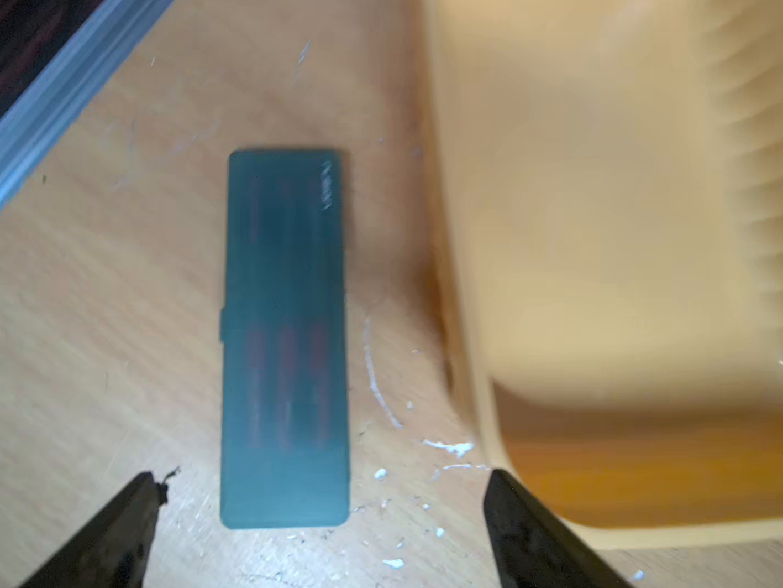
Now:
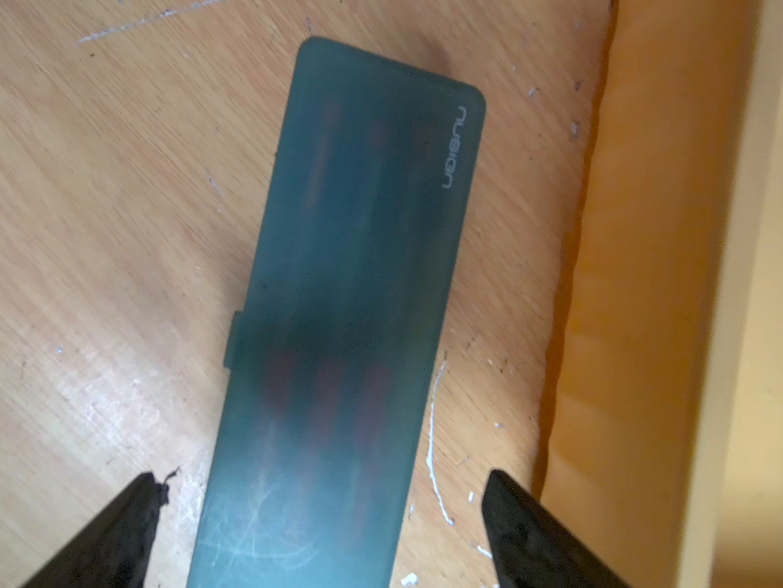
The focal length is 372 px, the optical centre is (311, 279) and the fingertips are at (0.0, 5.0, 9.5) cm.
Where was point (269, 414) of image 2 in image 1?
[252, 367]
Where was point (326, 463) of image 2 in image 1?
[290, 384]
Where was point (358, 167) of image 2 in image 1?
[274, 210]
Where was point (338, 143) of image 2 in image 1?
[260, 200]
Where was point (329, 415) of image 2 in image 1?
[289, 359]
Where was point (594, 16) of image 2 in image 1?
[409, 85]
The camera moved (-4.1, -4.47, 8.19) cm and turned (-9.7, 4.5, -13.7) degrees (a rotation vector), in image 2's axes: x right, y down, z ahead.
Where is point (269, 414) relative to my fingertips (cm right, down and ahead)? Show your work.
Same point in image 1: (252, 367)
Lens distortion: small
Without the rotation = (252, 367) rotated by (9.7, -4.5, 13.7) degrees = (212, 284)
Disparity in y = 284 − 414 = -130 px
Pixels from centre = 284 − 279 = 5 px
Depth = (focal length × move down − pixels from centre × move ahead) ÷ disparity = (372 × (-4.47) − 5 × 8.19) ÷ (-130) = (-1662.84 − 40.95) ÷ (-130) = -1703.79 ÷ (-130) = 13.1 cm
Right of the camera ≈ -1.5 cm
Down from the camera ≈ 4.5 cm
From the fingertips = (right, down, depth) − fingertips = (-1.5, 4.5, 13.1) − (0.0, 5.0, 9.5) = (-1.5, -0.5, 3.6) cm
Between the fingers? no
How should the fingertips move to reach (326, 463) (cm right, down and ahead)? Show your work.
Same point in image 1: (290, 384)
Lens distortion: small
Without the rotation = (290, 384) rotated by (9.7, -4.5, 13.7) degrees = (245, 309)
Disparity in y = 309 − 463 = -154 px
Pixels from centre = 309 − 279 = 30 px
Depth = (focal length × move down − pixels from centre × move ahead) ÷ disparity = (372 × (-4.47) − 30 × 8.19) ÷ (-154) = (-1662.84 − 245.7) ÷ (-154) = -1908.54 ÷ (-154) = 12.4 cm
Right of the camera ≈ 0.5 cm
Down from the camera ≈ 5.7 cm
From the fingertips = (right, down, depth) − fingertips = (0.5, 5.7, 12.4) − (0.0, 5.0, 9.5) = (0.5, 0.7, 2.9) cm
Between the fingers? no
